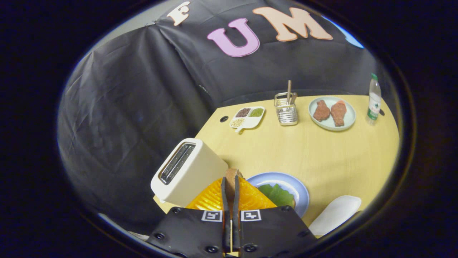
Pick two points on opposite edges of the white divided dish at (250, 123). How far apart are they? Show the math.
True size ≈ 17.7 cm
Edges: (229, 123), (264, 113)
Size in the image = √((264 − 229)² + (123 − 113)²) = 36 px
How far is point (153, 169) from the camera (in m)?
0.573
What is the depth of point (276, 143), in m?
0.389
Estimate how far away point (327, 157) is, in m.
0.254
